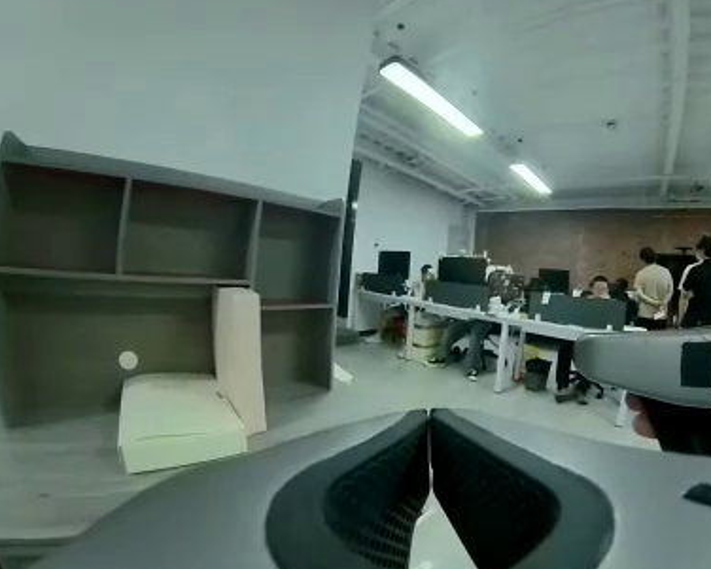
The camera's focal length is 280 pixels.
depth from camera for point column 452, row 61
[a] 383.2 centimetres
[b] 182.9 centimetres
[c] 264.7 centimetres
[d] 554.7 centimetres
b

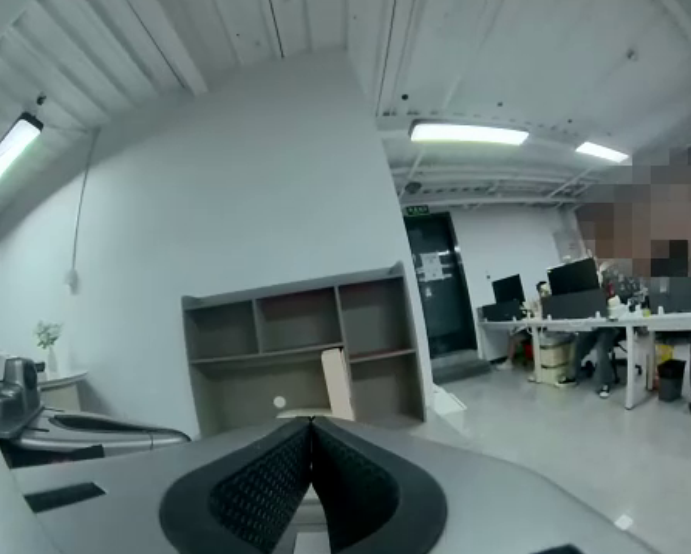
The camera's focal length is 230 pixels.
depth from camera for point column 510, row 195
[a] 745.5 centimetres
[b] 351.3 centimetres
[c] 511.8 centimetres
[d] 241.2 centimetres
b

